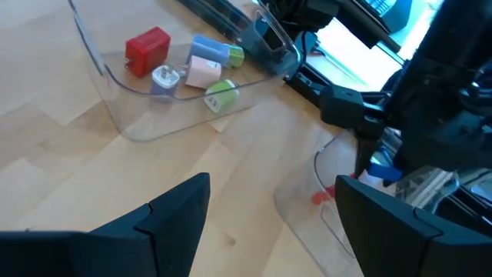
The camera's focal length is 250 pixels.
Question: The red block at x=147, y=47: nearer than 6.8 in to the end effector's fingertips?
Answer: No.

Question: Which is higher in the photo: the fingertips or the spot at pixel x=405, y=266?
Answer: The fingertips.

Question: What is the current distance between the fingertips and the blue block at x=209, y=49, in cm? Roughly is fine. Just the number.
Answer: 31

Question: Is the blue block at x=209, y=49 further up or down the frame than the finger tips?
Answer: Up.

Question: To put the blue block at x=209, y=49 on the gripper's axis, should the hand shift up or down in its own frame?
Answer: up

